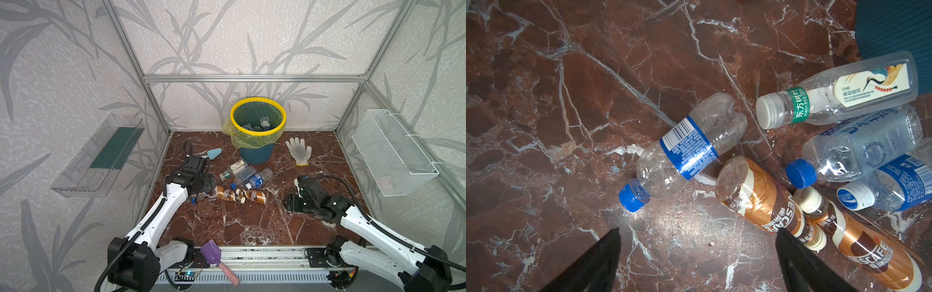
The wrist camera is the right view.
the plastic bottles at x=685, y=149 horizontal side vs hand:
left
the plastic bottles at x=685, y=149 ahead of fingertips along the tool axis:
8.2cm
